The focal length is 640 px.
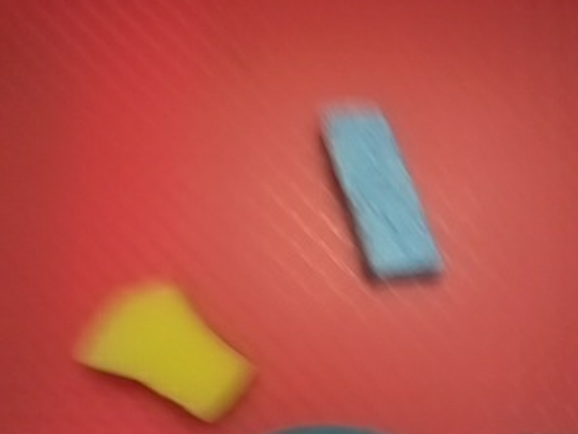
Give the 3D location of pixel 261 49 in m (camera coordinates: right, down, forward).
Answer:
(-0.011, -0.066, 0.258)

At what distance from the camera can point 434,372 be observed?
0.787 feet

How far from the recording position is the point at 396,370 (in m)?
0.240

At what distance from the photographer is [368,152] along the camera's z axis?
24.1cm

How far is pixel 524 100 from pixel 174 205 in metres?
0.142

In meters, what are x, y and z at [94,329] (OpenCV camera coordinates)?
(-0.075, 0.043, 0.243)

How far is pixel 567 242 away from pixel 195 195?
0.474 ft

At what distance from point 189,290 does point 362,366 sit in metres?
0.072

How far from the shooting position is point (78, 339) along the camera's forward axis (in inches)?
9.59

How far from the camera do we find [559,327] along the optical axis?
24.1 cm

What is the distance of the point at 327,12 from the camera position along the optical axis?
0.259 meters

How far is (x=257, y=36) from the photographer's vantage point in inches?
10.18

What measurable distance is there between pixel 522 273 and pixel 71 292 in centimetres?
17.4

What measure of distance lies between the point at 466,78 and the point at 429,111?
0.020m

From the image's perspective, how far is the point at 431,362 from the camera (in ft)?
0.788

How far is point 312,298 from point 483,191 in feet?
0.255

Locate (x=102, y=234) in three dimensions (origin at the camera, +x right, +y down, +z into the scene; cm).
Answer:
(-7.3, 0.7, 24.9)

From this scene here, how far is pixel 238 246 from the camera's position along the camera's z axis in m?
0.248
